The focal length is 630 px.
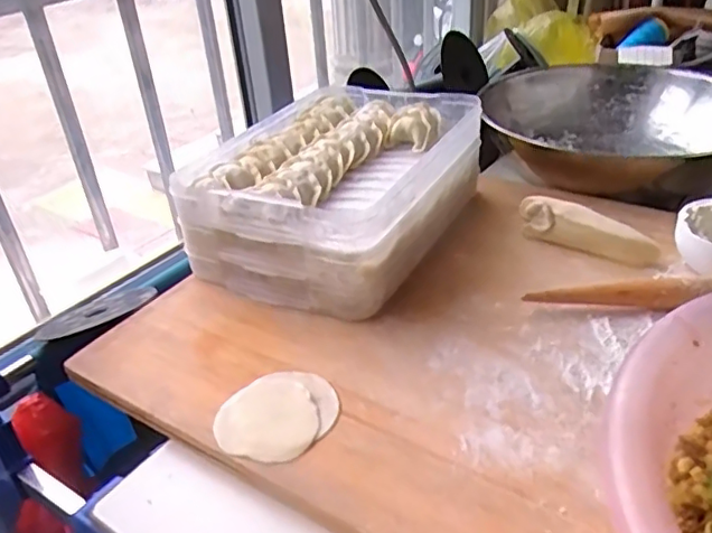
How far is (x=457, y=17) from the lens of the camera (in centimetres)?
130.7

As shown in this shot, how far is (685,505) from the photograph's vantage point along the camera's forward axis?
276 mm

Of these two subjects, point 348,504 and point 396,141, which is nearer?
point 348,504

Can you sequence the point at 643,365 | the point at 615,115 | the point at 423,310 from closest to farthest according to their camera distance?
1. the point at 643,365
2. the point at 423,310
3. the point at 615,115

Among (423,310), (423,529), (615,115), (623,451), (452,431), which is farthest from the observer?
(615,115)

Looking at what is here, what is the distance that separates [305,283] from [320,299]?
0.71 inches

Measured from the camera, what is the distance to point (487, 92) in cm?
77.7

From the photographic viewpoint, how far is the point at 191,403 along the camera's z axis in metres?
0.45

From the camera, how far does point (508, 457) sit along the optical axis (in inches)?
15.04

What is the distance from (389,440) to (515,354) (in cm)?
11.9

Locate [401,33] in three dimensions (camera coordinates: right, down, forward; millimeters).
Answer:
(92, -471, 1263)

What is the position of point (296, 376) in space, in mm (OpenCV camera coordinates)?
(-43, 79, 450)

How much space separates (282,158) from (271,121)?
71mm

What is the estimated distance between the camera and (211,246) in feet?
1.76

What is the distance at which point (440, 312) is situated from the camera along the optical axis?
508 millimetres

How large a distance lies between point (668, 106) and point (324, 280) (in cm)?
49.8

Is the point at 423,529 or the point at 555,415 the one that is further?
the point at 555,415

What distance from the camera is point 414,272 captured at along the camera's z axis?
0.55 metres

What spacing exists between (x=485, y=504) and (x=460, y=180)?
33.2cm

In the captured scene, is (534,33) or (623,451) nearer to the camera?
(623,451)

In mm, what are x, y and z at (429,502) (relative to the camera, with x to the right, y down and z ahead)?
(42, 136, 360)

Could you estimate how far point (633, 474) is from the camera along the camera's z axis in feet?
0.80

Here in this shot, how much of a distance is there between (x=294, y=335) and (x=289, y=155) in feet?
0.62
